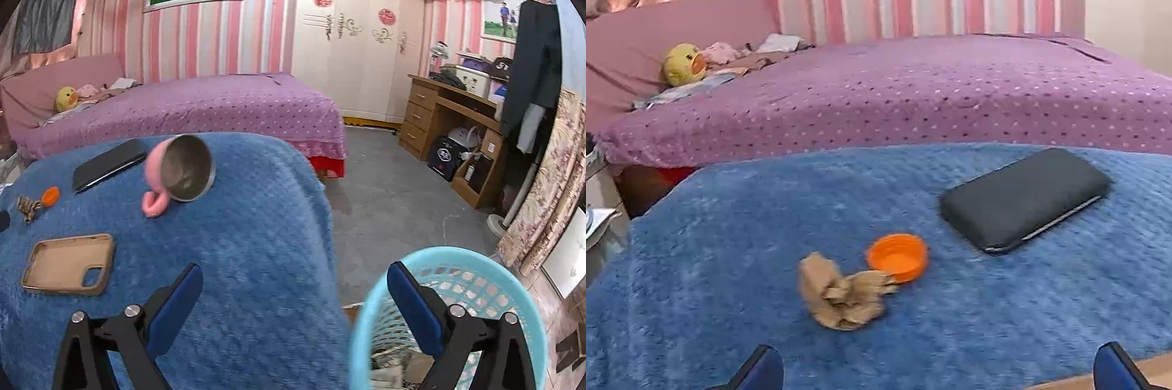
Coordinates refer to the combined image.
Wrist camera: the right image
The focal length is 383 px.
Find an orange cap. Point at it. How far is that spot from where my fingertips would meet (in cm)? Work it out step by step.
Where the fingertips would meet: pixel (935, 341), depth: about 13.1 cm
Orange cap: pixel (898, 257), depth: about 27.3 cm
Ahead = object depth - fingertip depth = 27.3 - 13.1 = 14.2 cm
Right of the fingertips: about -2.7 cm
Down from the fingertips: about -2.4 cm
Distance = sqrt(ahead^2 + right^2 + down^2) = sqrt(14.2^2 + (-2.7)^2 + (-2.4)^2) = 14.7 cm
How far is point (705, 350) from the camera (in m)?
0.205
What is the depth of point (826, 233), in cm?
30.2
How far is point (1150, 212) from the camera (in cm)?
30.6
